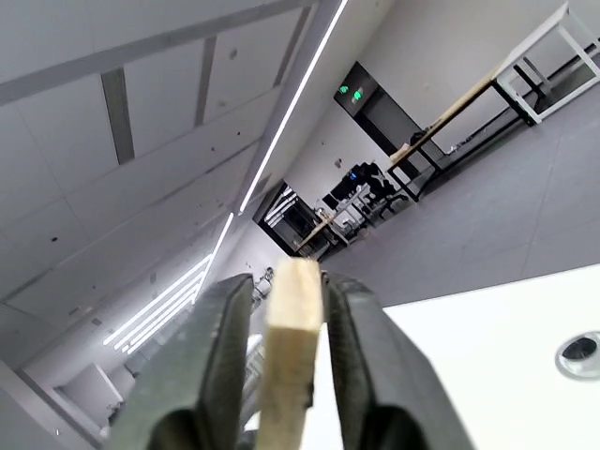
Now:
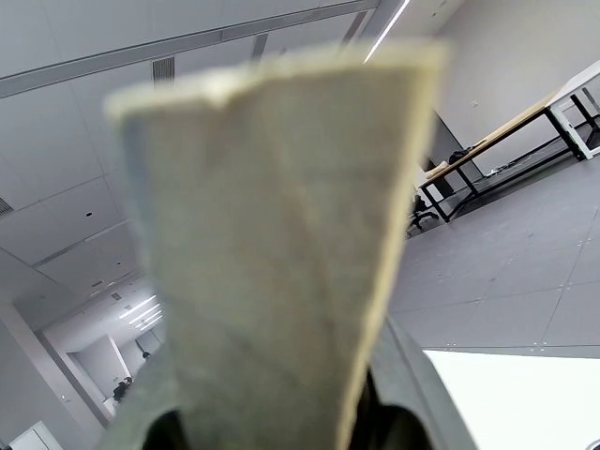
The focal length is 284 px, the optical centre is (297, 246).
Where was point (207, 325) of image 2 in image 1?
moved
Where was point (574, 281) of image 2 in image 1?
[537, 235]
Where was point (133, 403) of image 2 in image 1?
on the gripper
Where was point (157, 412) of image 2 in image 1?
on the gripper
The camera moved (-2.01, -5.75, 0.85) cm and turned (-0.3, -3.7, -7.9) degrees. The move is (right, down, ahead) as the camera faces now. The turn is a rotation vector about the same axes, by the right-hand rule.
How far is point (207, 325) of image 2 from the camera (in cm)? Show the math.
Same point in image 1: it moved, so can't triangulate
Depth ≈ 5.6 cm
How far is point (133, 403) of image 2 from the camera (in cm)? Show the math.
Same point in image 1: it moves with the camera, so can't triangulate
Depth ≈ 5.8 cm
